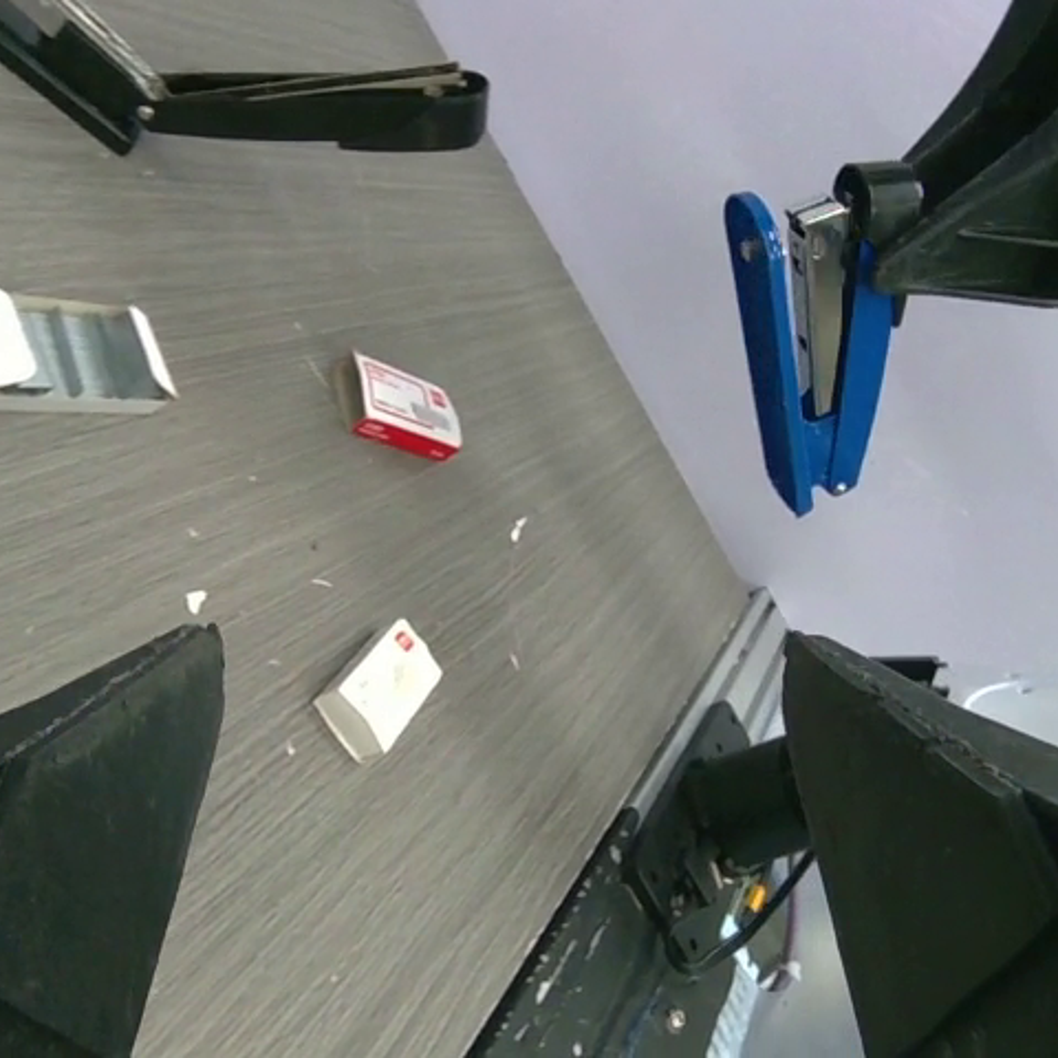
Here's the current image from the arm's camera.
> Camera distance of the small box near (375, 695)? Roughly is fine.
14 inches
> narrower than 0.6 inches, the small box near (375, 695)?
No
